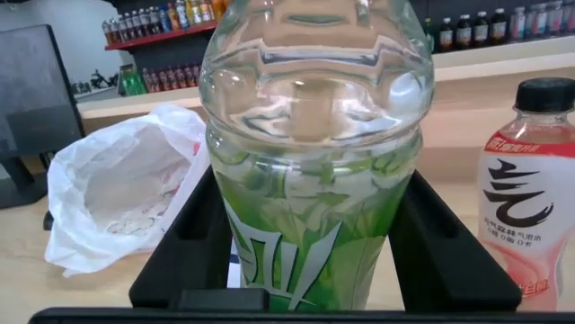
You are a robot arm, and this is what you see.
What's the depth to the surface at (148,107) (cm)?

67.8 centimetres

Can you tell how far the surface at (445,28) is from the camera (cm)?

168.6 centimetres

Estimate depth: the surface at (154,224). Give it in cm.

55.4 centimetres

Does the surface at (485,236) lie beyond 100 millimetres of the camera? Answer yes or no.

yes

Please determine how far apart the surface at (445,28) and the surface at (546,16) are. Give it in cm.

45.0 centimetres

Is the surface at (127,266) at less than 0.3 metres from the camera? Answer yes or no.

no

